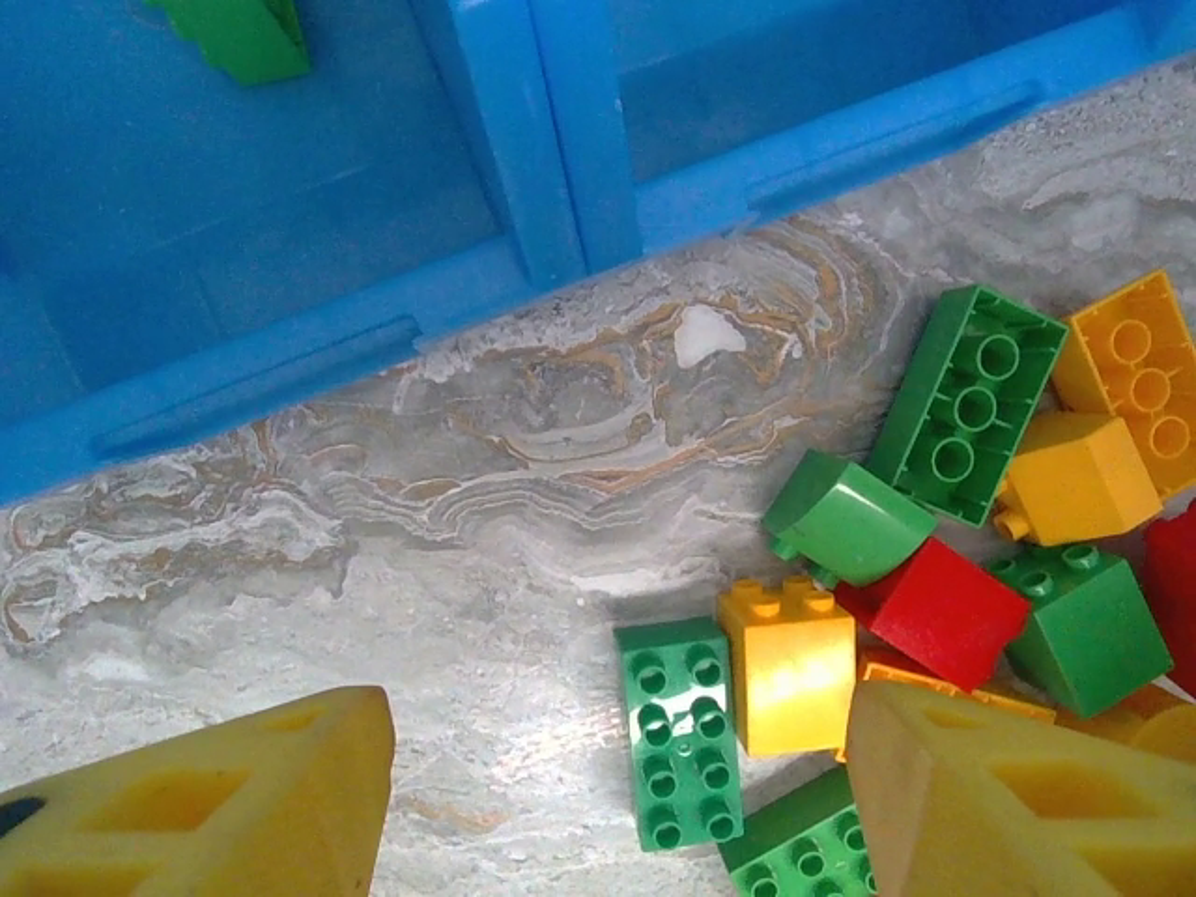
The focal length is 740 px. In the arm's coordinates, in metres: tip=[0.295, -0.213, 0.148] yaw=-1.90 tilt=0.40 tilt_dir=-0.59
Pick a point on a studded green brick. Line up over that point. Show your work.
Studded green brick: at (1090, 649)
Going straight down, the gripper lands at: (571, 537)
Gap right in the picture ≈ 0.150 m
Gap up in the picture ≈ -0.031 m
Picture right, in the arm's axes = (cos(yaw), sin(yaw)) = (cos(-1.90), sin(-1.90)) = (-0.323, -0.946)
Picture up, in the arm's axes = (-sin(yaw), cos(yaw)) = (0.946, -0.323)
Move = gap right × picture right + gap up × picture up = 0.150 × (-0.323, -0.946) + (-0.031) × (0.946, -0.323) = (-0.078, -0.132) m
Goal = tip + move = (0.295, -0.213) + (-0.078, -0.132) = (0.217, -0.345) m
Distance to move = √((-0.078)² + (-0.132)²) = 0.153 m
Lined up to begin with (within 0.02 m)? 0.153 ≥ 0.02, so no
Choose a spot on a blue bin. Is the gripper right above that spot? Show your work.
Blue bin: at (712, 116)
Going straight down, the gripper lands at: (571, 537)
Gap right in the picture ≈ 0.041 m
Gap up in the picture ≈ 0.124 m
Picture right, in the arm's axes = (cos(yaw), sin(yaw)) = (cos(-1.90), sin(-1.90)) = (-0.323, -0.946)
Picture up, in the arm's axes = (-sin(yaw), cos(yaw)) = (0.946, -0.323)
Move = gap right × picture right + gap up × picture up = 0.041 × (-0.323, -0.946) + 0.124 × (0.946, -0.323) = (0.104, -0.079) m
Goal = tip + move = (0.295, -0.213) + (0.104, -0.079) = (0.399, -0.292) m
Distance to move = √(0.104² + (-0.079)²) = 0.131 m
Lined up (within 0.02 m)? 0.131 ≥ 0.02, so no
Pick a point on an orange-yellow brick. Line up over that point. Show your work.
Orange-yellow brick: at (791, 636)
Going straight down, the gripper lands at: (571, 537)
Gap right in the picture ≈ 0.059 m
Gap up in the picture ≈ -0.023 m
Picture right, in the arm's axes = (cos(yaw), sin(yaw)) = (cos(-1.90), sin(-1.90)) = (-0.323, -0.946)
Picture up, in the arm's axes = (-sin(yaw), cos(yaw)) = (0.946, -0.323)
Move = gap right × picture right + gap up × picture up = 0.059 × (-0.323, -0.946) + (-0.023) × (0.946, -0.323) = (-0.041, -0.048) m
Goal = tip + move = (0.295, -0.213) + (-0.041, -0.048) = (0.254, -0.261) m
Distance to move = √((-0.041)² + (-0.048)²) = 0.063 m
Lined up to begin with (within 0.02 m)? 0.063 ≥ 0.02, so no
